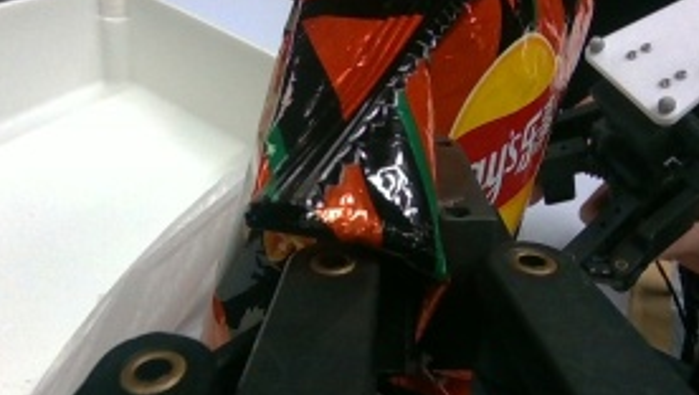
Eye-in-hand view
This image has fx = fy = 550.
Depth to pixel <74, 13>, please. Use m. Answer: It's roughly 0.375 m from the lens.
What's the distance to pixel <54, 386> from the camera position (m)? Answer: 0.249 m, roughly.
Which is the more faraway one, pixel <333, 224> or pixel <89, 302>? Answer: Pixel <89, 302>, it's more distant.
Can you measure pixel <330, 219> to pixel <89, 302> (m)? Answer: My estimate is 0.254 m.
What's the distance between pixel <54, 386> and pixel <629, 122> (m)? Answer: Around 0.290 m, point to point.
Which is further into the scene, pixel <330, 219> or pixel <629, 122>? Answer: Pixel <629, 122> is more distant.
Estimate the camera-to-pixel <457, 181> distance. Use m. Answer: It's 0.092 m away.
